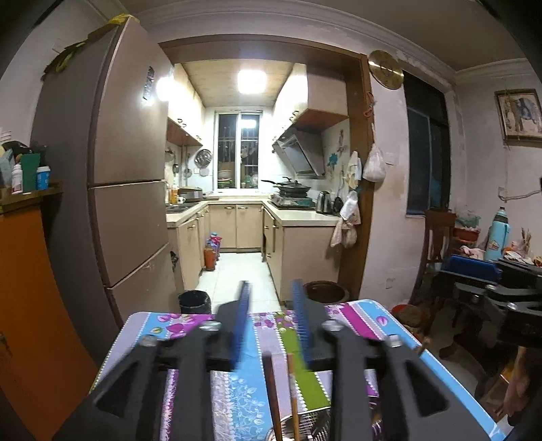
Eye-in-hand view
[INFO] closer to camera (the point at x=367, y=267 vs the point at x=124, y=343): the point at x=124, y=343
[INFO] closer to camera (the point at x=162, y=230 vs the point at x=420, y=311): the point at x=162, y=230
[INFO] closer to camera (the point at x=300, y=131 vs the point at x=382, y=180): the point at x=382, y=180
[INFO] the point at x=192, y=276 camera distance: 1.86m
